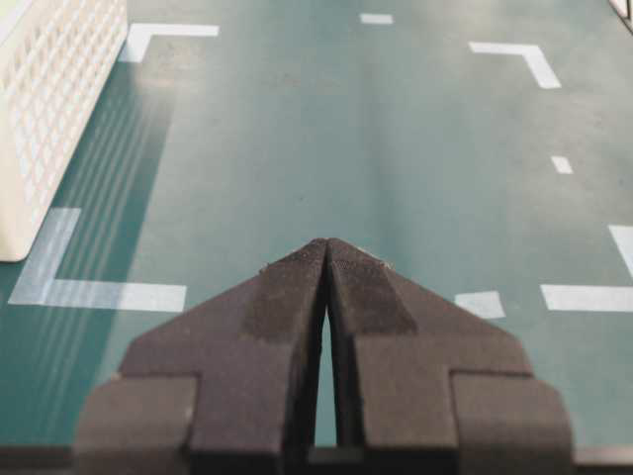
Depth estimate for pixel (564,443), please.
It's about 6.8 centimetres away.
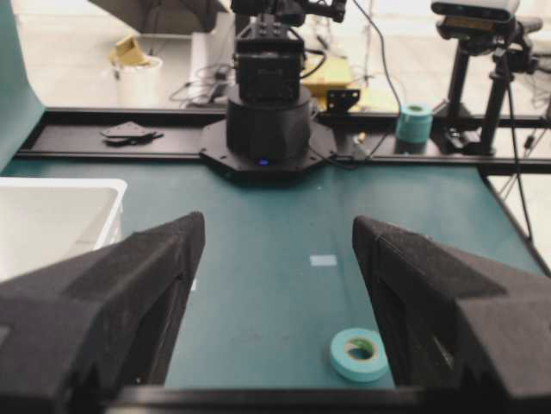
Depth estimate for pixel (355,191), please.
It's about 76.2 centimetres away.
